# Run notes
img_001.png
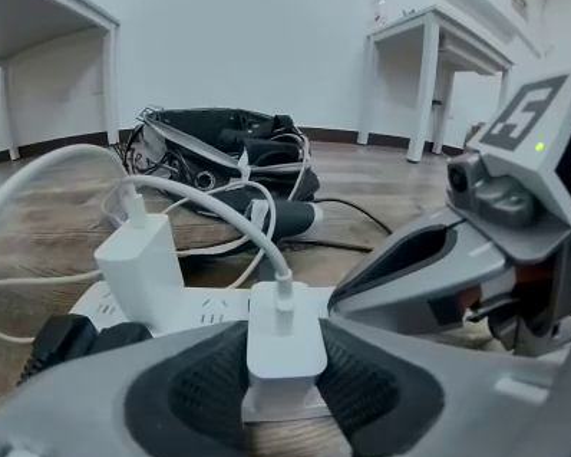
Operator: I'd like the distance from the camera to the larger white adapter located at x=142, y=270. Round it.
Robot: About 10 cm
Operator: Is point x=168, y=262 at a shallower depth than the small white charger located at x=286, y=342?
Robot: No
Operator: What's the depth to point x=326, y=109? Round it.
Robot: About 130 cm
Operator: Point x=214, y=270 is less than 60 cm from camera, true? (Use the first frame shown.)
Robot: Yes
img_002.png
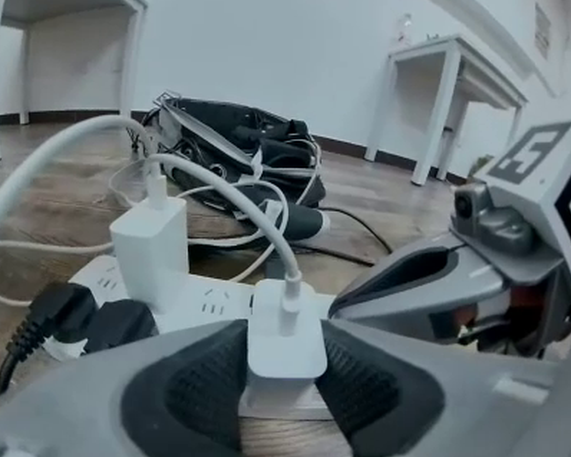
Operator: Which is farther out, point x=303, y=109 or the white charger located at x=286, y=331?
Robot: Point x=303, y=109
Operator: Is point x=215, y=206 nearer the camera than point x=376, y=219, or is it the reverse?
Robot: Point x=215, y=206
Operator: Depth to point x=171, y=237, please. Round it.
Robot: About 12 cm
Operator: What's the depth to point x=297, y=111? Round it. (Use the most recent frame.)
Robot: About 126 cm
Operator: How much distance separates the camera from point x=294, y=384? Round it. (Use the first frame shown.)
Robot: About 8 cm
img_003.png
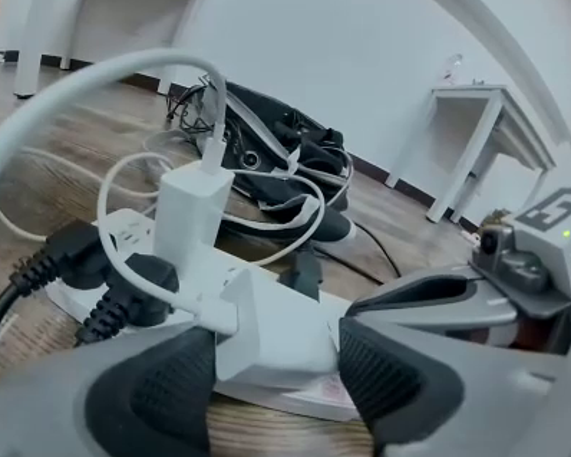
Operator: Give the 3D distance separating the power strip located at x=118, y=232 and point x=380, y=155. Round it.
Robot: About 156 cm
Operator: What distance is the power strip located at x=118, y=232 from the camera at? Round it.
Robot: About 14 cm
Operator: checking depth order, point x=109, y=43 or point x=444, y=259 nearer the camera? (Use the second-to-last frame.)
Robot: Point x=444, y=259
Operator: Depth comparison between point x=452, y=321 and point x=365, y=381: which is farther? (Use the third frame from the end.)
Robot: Point x=452, y=321
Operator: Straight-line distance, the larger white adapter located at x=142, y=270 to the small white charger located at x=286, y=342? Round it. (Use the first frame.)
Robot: About 8 cm
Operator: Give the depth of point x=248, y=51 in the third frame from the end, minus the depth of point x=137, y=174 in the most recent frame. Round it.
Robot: 76 cm
